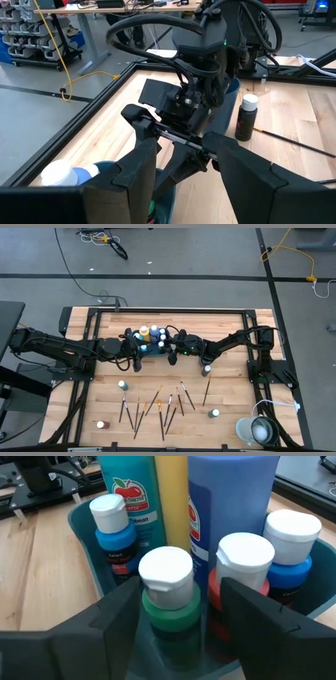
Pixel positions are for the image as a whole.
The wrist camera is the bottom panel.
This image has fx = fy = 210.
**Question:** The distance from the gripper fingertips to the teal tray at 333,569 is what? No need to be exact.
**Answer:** about 3 inches

